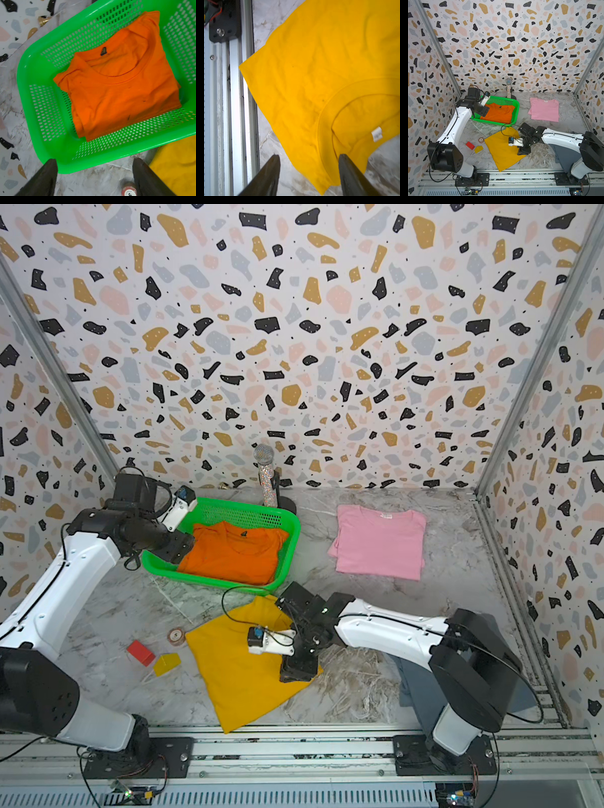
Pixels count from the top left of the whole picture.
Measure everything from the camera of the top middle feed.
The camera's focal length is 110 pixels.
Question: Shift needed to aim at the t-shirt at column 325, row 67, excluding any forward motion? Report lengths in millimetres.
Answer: right: 22 / up: 51

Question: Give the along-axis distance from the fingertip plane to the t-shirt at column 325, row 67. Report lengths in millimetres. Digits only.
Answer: 106

